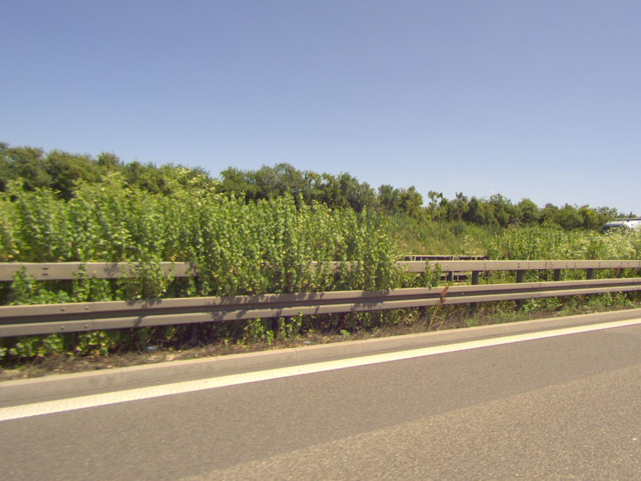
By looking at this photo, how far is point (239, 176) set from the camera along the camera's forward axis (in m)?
33.1

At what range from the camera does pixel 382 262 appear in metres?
6.54

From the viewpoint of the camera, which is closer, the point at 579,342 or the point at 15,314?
the point at 15,314

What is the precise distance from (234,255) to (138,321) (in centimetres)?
139

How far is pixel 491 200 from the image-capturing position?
4755 cm

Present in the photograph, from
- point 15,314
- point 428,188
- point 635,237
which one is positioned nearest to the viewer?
point 15,314

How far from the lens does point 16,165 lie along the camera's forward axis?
85.5 ft

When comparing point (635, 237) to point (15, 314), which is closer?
point (15, 314)

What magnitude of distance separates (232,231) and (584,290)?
8421 mm

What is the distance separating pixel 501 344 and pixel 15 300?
6.12m

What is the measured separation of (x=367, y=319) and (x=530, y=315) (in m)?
3.25

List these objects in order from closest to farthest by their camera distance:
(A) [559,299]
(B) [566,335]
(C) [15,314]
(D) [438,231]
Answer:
(C) [15,314], (B) [566,335], (A) [559,299], (D) [438,231]

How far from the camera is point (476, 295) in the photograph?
25.5 feet

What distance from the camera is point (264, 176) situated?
33339 mm

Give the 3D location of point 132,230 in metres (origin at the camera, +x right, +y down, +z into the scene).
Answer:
(-2.31, -0.11, 5.38)

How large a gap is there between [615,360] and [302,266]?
4304mm

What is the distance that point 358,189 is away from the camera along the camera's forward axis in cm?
3794

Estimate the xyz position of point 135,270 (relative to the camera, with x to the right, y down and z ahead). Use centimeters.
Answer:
(-213, 33, 503)

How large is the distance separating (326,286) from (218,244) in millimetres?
1948

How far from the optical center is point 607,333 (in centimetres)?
708

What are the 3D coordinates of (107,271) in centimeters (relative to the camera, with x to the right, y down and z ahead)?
(-246, 35, 507)

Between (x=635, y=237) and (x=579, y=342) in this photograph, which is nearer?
(x=579, y=342)

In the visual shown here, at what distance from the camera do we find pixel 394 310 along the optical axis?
23.4 feet
